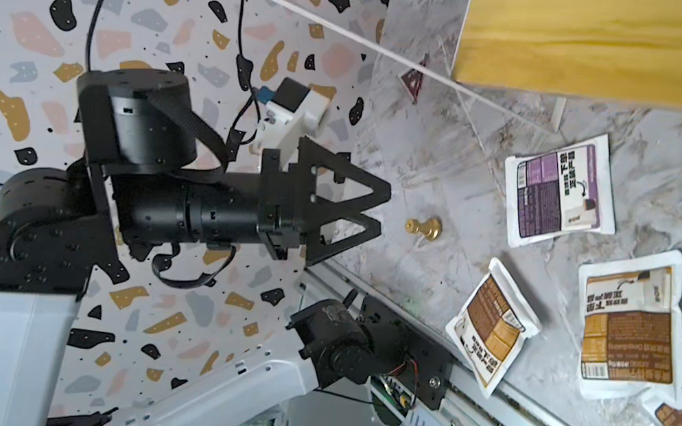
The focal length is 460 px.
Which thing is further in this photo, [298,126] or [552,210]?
[552,210]

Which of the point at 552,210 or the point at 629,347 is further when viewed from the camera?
the point at 552,210

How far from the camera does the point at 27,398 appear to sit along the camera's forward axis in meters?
0.42

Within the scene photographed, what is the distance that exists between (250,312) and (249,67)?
389 millimetres

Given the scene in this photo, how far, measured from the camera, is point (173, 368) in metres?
0.84

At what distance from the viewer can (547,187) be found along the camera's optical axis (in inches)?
17.63

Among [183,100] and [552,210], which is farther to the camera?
[552,210]

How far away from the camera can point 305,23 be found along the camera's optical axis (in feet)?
2.64

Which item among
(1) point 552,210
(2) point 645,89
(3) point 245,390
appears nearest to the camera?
(2) point 645,89

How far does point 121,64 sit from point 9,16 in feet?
0.37

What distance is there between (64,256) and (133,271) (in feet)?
1.32

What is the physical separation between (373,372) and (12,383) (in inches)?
13.08

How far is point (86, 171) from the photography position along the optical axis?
395mm

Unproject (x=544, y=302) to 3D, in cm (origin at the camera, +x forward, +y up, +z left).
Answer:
(44.6, -8.7, -21.2)

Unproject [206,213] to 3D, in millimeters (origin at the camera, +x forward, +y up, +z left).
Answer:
(400, 0, 100)

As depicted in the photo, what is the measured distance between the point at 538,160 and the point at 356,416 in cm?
44.9

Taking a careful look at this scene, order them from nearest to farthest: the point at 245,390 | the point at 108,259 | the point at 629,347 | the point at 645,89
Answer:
the point at 645,89 → the point at 629,347 → the point at 108,259 → the point at 245,390

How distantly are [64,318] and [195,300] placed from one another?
42.2cm

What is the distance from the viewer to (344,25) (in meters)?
0.83

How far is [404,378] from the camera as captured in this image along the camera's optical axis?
0.60 m

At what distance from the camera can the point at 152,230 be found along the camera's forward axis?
41.0cm

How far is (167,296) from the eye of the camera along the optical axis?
2.664ft

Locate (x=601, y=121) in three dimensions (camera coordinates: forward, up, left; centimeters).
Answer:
(41.6, 8.6, -25.9)
